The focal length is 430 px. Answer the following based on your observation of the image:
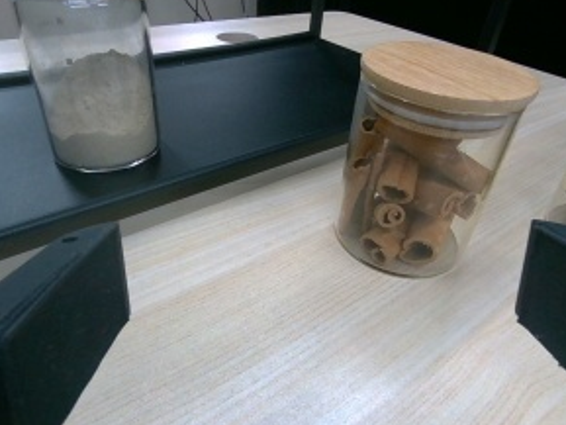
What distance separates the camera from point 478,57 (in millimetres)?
152

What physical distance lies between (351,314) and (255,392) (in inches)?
1.82

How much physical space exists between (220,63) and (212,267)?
0.807 feet

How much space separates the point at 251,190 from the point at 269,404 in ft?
0.377

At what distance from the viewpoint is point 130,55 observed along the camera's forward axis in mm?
187

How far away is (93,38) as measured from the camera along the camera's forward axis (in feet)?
0.571

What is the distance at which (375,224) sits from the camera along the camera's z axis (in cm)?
16.0

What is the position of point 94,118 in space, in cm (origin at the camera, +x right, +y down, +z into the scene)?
(-8.5, -4.3, 19.2)

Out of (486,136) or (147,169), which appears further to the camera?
(147,169)

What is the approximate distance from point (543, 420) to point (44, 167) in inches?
9.07

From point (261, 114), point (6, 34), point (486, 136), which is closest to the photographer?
point (486, 136)

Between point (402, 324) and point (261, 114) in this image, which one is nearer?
point (402, 324)

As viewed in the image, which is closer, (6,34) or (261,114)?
(261,114)

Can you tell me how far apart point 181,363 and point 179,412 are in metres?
0.016

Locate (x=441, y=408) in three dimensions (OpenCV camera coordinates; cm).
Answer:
(4.7, 5.8, 12.6)

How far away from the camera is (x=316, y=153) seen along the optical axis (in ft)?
0.833

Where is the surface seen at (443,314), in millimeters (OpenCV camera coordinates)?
(60, 38, 158)

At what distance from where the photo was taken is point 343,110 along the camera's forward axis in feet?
0.989

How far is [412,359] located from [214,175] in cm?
12.2

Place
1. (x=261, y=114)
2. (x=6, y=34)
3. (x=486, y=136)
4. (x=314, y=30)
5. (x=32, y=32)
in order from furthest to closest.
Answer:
(x=6, y=34), (x=314, y=30), (x=261, y=114), (x=32, y=32), (x=486, y=136)

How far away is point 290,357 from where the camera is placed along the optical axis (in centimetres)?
13.7

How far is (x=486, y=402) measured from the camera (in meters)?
0.129

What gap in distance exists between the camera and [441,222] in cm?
15.1
